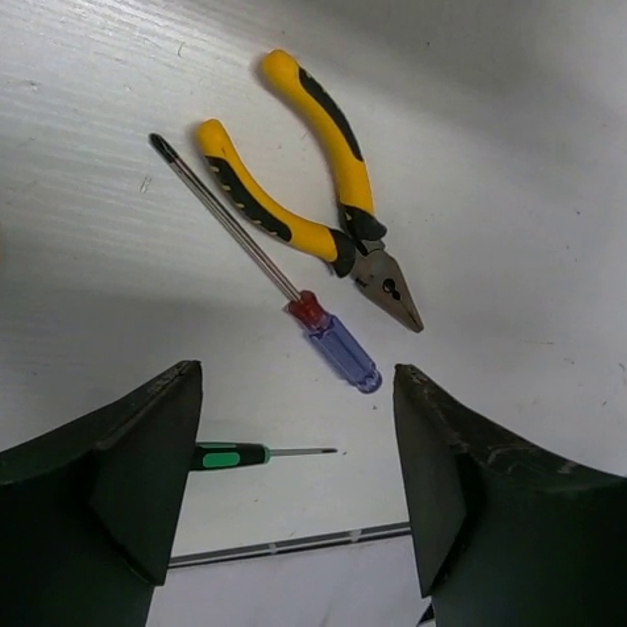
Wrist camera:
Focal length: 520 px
Input: If a gradient fades the image to black at its top edge, which of the thin black-green screwdriver located at (x=211, y=456) or the red-blue screwdriver located at (x=328, y=333) would be dimmed more? Answer in JSON.
Output: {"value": "the red-blue screwdriver"}
Input: Camera's view: is rightward or leftward the way to push the red-blue screwdriver located at (x=328, y=333) so it ends up touching the thin black-green screwdriver located at (x=211, y=456)? Answer in JSON.
Output: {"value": "leftward"}
Input: If someone pokes the left side of the thin black-green screwdriver located at (x=211, y=456) from the camera's perspective, does it slide farther or closer with respect to the red-blue screwdriver located at (x=328, y=333)? Answer in JSON.
Output: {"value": "closer"}
